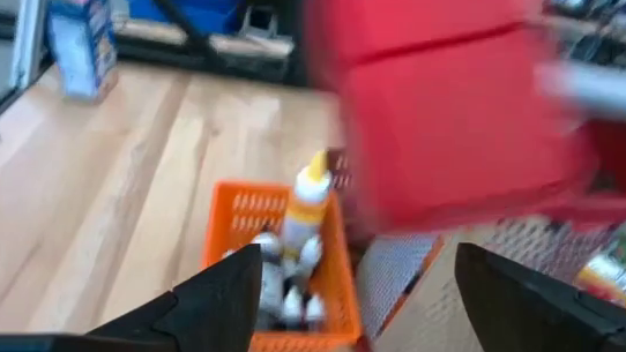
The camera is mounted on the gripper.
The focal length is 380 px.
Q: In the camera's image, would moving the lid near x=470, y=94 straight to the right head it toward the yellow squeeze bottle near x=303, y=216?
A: no
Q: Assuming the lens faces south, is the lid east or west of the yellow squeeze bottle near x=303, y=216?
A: west
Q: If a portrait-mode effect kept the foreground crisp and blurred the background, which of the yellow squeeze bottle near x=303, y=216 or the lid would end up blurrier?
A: the yellow squeeze bottle
